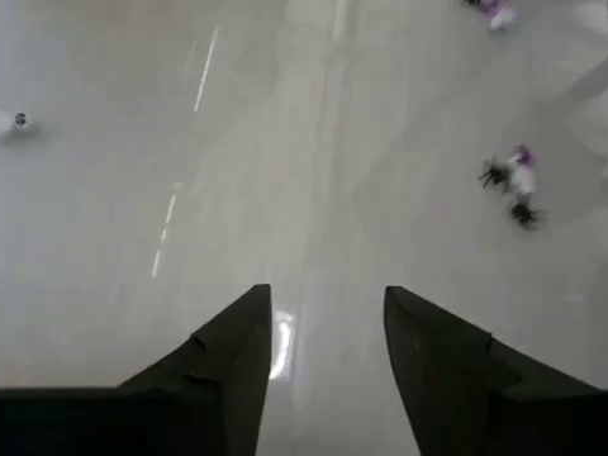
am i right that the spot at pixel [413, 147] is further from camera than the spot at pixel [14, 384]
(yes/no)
Yes.
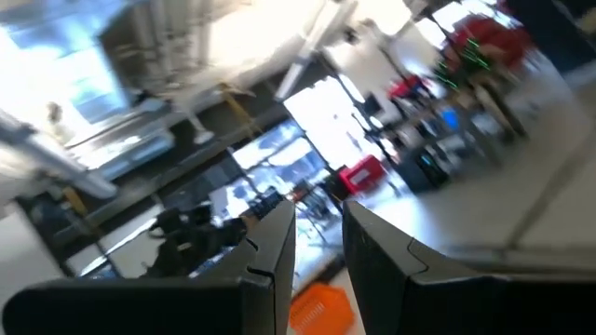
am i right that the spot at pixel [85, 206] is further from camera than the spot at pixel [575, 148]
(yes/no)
Yes.
